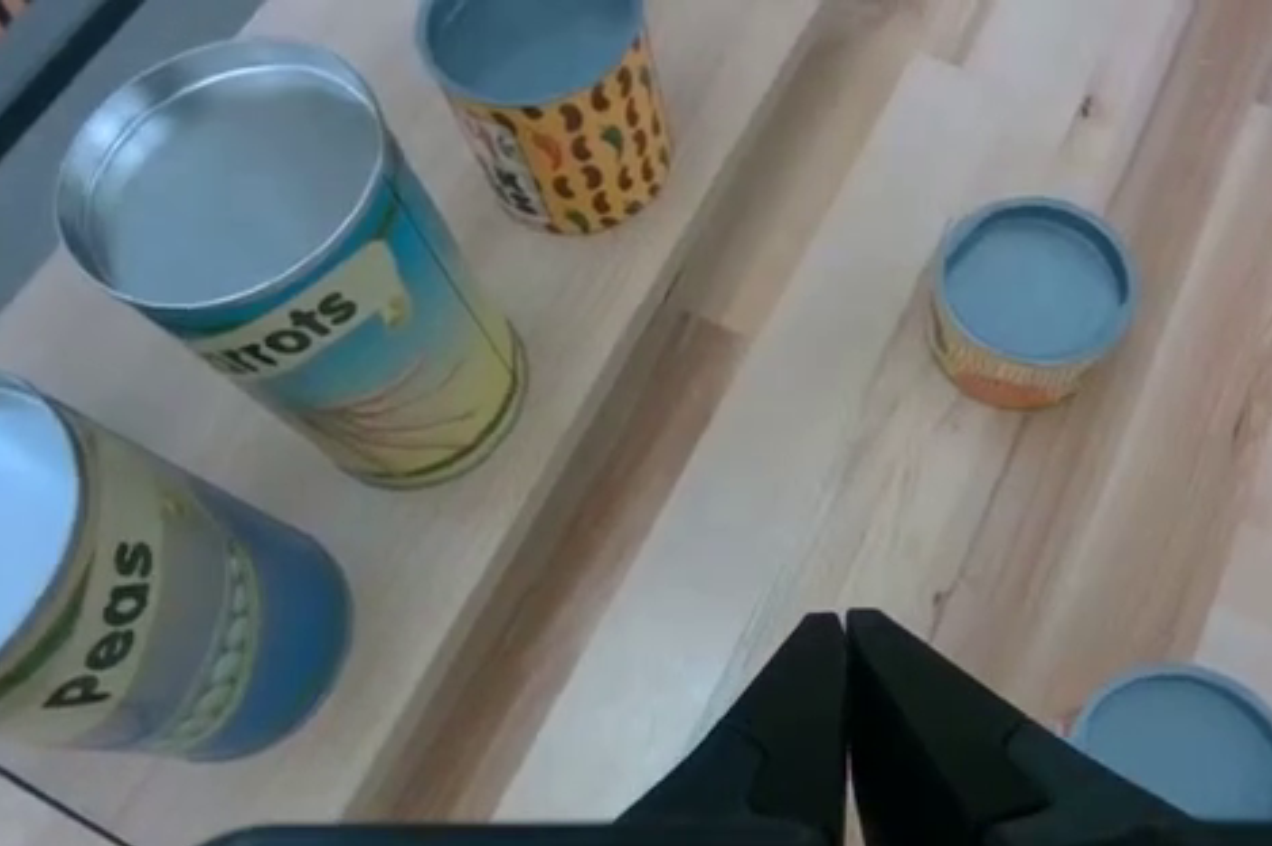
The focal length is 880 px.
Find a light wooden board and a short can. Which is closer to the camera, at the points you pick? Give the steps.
Light wooden board: pixel (421, 546), depth ~ 25.3 cm
Short can: pixel (120, 614), depth ~ 16.5 cm
Compare the depths: 16.5 < 25.3
Closer: short can
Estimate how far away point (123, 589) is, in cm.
16.5
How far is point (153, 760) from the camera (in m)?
0.23
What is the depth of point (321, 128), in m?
0.18
